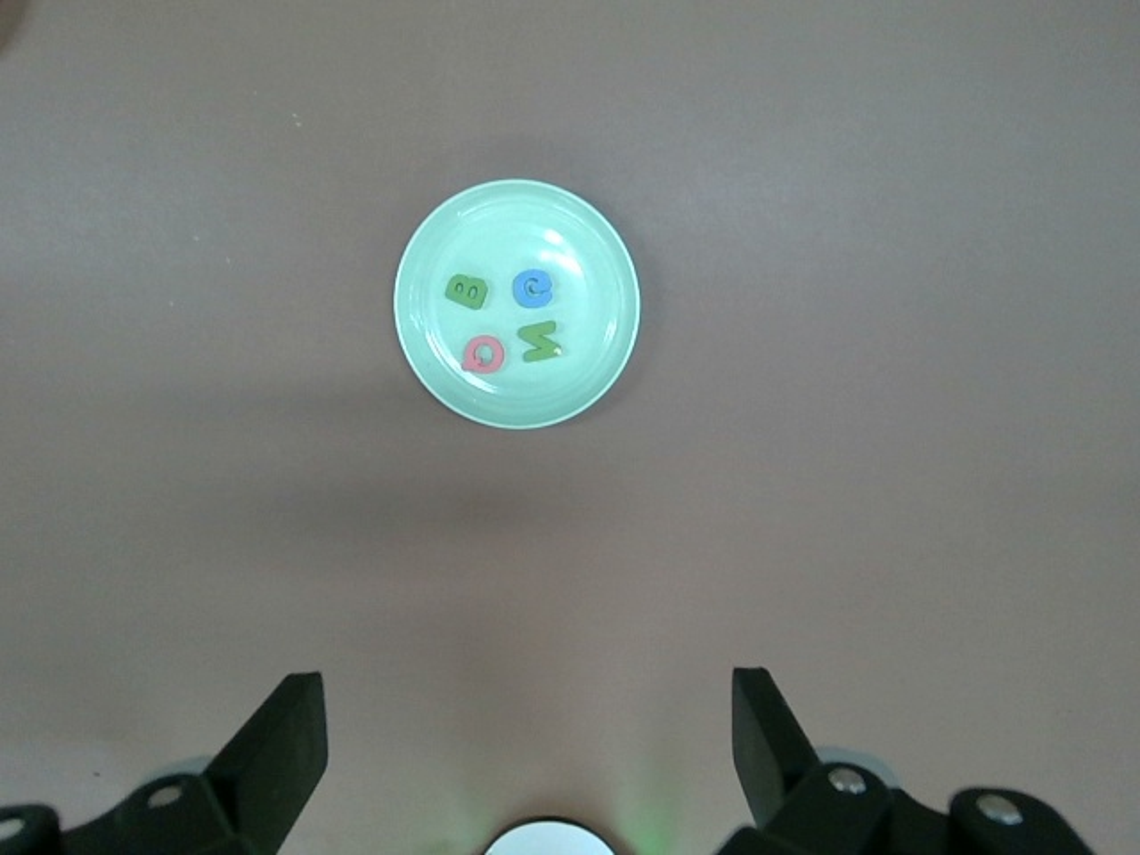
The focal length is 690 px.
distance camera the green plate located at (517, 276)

Approximately 57.0 cm

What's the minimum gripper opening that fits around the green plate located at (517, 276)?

Approximately 19.7 cm

